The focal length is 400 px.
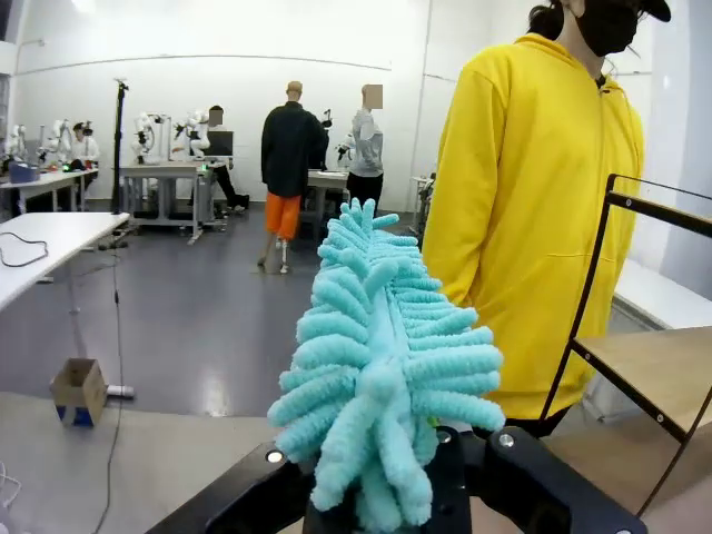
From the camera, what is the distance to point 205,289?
3184mm

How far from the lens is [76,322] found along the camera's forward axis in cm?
154.7

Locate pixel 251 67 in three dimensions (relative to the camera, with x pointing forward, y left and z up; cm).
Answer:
(514.3, 164.7, 323.6)

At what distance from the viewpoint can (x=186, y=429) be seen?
166.5 cm

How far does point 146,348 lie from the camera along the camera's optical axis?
2236 millimetres

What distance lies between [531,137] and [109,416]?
6.635ft

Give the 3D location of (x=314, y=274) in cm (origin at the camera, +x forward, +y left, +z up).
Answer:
(374.3, 46.8, 12.5)

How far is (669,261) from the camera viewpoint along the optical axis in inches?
62.95

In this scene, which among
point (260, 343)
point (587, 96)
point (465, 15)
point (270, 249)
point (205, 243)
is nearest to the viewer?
point (587, 96)

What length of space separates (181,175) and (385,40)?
3.630 meters

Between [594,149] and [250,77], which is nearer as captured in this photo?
[594,149]

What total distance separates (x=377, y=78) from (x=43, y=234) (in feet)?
17.751

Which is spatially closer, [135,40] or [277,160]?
[277,160]

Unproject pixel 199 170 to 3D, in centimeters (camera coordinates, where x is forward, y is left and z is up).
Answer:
(403.7, 180.6, 128.2)

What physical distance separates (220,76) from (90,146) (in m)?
2.238

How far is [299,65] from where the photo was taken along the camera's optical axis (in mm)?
5245

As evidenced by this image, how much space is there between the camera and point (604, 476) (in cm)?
41.9

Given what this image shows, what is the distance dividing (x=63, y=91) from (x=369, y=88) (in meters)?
5.278

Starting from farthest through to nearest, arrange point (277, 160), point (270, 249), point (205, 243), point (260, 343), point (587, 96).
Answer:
1. point (205, 243)
2. point (270, 249)
3. point (277, 160)
4. point (260, 343)
5. point (587, 96)

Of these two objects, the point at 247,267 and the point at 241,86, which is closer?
the point at 247,267

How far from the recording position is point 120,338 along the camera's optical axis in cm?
229.3

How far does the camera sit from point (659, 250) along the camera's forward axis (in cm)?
164.0

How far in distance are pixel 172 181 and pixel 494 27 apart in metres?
5.210
